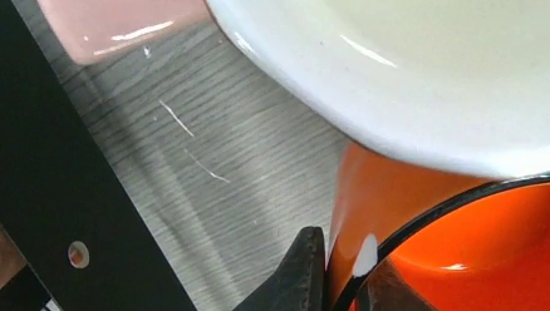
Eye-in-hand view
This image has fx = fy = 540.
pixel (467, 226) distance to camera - 6.9 in
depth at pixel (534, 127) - 2.7 in
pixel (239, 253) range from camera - 8.7 in
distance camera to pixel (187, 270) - 9.1 in
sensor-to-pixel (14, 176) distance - 6.1 in
